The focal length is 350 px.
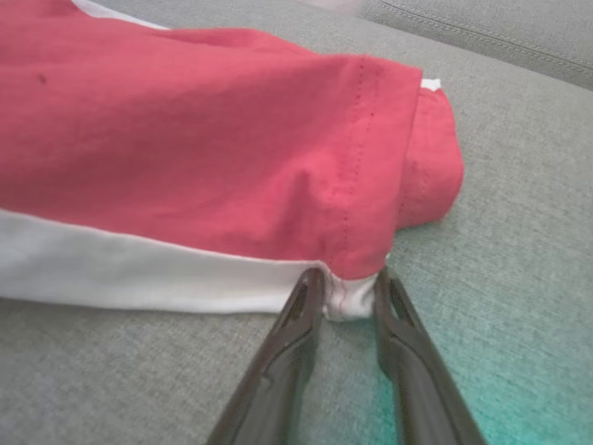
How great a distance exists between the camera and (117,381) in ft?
0.29

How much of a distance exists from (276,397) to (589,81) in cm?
43.2

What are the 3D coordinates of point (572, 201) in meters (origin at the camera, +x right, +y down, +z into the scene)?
(0.109, -0.009, 0.124)

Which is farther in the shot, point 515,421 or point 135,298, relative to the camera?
point 135,298

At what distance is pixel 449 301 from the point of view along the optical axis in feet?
0.32

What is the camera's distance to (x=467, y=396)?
8.0 cm

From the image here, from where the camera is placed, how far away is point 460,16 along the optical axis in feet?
1.21

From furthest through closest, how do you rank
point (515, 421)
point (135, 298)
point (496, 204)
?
point (496, 204)
point (135, 298)
point (515, 421)

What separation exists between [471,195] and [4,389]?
152mm

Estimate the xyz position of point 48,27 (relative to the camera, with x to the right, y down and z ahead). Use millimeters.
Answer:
(-76, -60, 118)

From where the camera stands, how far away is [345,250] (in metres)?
0.09

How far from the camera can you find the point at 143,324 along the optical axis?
0.10 meters

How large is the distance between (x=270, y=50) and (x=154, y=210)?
0.07 metres

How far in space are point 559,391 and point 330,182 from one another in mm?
83

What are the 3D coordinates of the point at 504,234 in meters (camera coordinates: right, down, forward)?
(0.073, 0.004, 0.113)

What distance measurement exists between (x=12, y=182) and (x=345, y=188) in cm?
7.9

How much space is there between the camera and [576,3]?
35.6 cm

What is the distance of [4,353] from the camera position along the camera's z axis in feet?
0.31

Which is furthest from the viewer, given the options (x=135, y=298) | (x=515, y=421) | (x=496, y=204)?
(x=496, y=204)

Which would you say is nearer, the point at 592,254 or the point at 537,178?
the point at 592,254

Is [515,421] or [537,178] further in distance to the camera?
[537,178]

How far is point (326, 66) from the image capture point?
9.7cm

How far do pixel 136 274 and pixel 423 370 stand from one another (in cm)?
7.6
